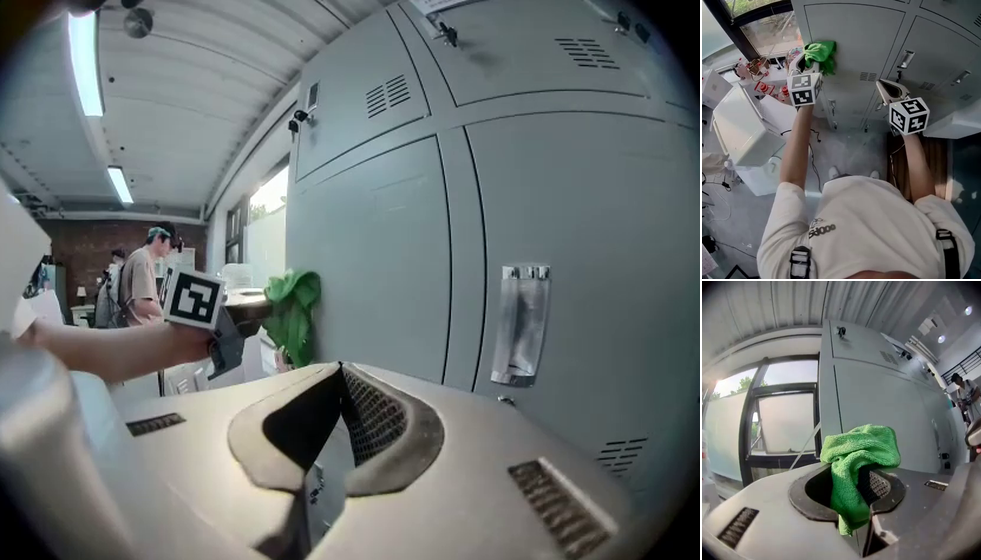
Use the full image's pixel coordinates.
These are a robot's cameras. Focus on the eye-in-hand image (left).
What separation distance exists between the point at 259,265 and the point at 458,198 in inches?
95.95

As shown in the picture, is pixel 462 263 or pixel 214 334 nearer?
pixel 462 263

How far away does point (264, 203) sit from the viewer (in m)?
2.107

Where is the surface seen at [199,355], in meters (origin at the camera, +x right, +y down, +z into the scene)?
(-0.210, 0.107, 0.196)

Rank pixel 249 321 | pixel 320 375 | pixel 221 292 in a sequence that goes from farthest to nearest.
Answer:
pixel 249 321
pixel 221 292
pixel 320 375

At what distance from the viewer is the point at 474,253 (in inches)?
5.72

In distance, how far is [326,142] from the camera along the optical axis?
264mm

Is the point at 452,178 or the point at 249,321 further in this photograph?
the point at 249,321

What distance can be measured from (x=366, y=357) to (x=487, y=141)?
282 millimetres

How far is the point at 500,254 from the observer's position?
0.428 ft

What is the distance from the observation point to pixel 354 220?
9.15 inches

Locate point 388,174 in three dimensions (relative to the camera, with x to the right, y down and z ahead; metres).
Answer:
(0.047, -0.129, 0.197)

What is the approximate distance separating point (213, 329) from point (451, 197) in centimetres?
30.8

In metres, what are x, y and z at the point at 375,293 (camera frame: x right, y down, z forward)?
(0.031, 0.016, 0.214)

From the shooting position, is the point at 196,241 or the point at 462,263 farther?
the point at 196,241

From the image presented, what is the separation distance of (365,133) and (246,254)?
2.807m

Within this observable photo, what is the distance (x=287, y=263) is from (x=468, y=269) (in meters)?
0.298

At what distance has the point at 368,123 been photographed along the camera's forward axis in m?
0.208

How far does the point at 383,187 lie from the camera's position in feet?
0.659

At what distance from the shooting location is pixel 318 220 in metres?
0.278

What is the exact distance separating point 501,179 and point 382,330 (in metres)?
0.201

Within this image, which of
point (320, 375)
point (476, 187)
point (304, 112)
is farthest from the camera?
point (304, 112)

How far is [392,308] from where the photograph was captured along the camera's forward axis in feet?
0.657
